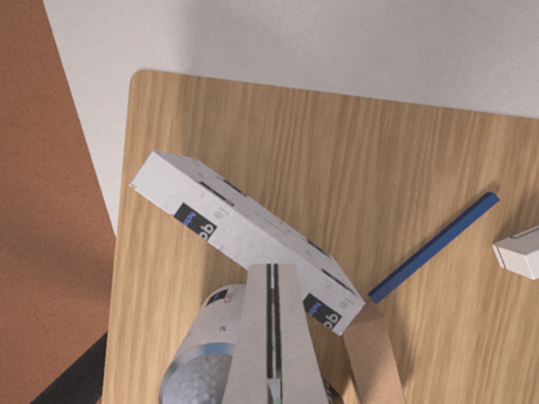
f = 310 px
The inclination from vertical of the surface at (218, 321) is 0 deg.
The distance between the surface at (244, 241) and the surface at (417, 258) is 17.6 centimeters.
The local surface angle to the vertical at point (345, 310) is 90 deg.
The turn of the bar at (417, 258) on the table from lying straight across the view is 42 deg.
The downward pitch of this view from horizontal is 85 deg.
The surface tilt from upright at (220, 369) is 90 deg.
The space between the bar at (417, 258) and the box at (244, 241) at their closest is 4.6 centimeters.
